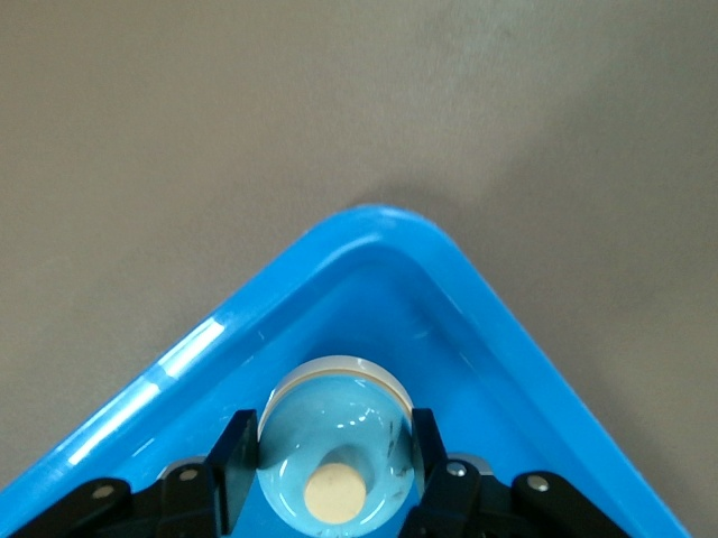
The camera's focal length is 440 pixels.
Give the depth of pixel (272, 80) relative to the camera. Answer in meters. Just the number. 0.181
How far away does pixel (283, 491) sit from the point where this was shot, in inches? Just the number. 5.7
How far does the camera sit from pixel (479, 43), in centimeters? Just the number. 17.8
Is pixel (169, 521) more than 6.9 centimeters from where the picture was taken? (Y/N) Y.
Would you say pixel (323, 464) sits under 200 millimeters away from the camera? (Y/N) Y.
